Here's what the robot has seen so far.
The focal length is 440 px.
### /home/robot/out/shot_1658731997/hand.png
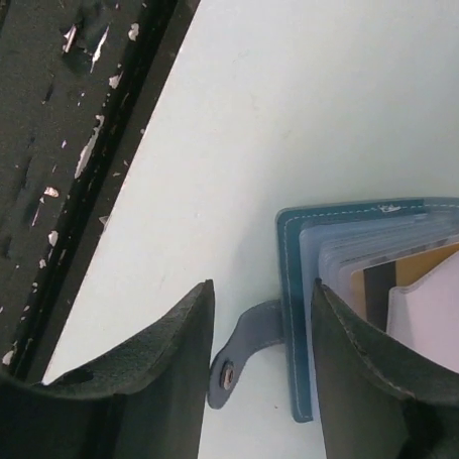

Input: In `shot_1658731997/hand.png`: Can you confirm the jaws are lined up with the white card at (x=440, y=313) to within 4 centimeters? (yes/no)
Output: no
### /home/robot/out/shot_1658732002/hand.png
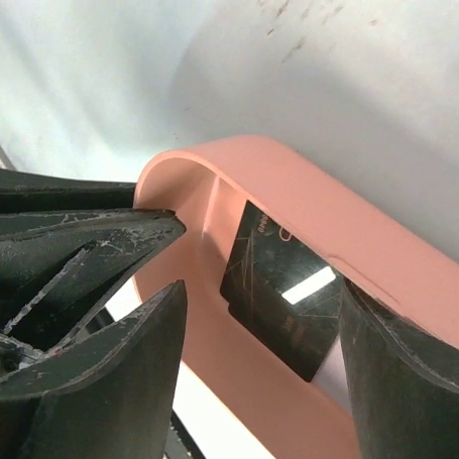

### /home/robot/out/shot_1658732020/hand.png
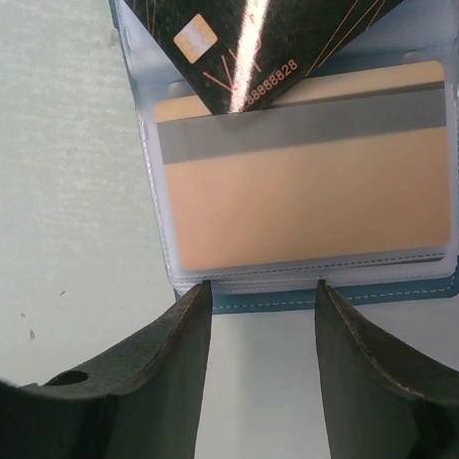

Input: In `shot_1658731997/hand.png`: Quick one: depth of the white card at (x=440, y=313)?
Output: The camera is 17.0 centimeters from the white card at (x=440, y=313).
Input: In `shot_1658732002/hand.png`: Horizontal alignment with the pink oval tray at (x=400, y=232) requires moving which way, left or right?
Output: I'm going with right.
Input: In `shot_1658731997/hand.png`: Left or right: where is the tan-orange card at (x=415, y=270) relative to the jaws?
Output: Right for the tan-orange card at (x=415, y=270).
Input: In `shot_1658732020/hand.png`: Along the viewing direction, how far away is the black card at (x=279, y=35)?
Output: Approximately 11.6 centimeters.
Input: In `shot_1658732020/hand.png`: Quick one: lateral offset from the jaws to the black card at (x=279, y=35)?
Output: 0.5 centimeters right to line up with the black card at (x=279, y=35).
